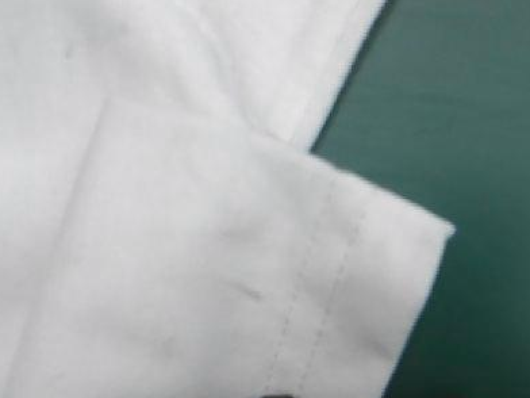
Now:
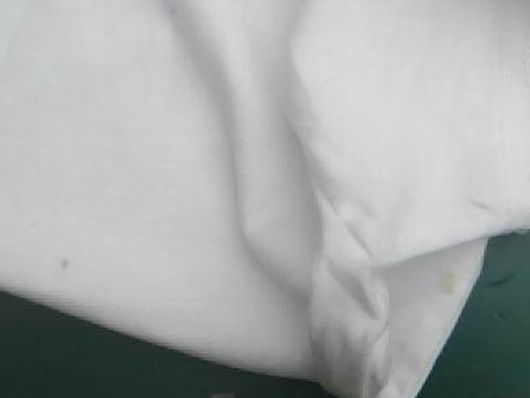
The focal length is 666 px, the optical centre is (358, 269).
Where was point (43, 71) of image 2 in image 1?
out of view
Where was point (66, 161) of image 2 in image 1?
out of view
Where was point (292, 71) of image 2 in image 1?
out of view
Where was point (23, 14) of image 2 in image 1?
out of view
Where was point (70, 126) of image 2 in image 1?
out of view
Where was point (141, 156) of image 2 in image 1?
out of view
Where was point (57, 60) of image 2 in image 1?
out of view
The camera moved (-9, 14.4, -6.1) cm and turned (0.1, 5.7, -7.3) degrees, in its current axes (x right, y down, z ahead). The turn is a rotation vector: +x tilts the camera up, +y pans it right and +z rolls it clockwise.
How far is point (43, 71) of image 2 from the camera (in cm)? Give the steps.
In image 1: out of view, so can't triangulate
Estimated depth ≈ 19.3 cm
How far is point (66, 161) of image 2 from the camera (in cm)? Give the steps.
In image 1: out of view, so can't triangulate
Estimated depth ≈ 19.3 cm
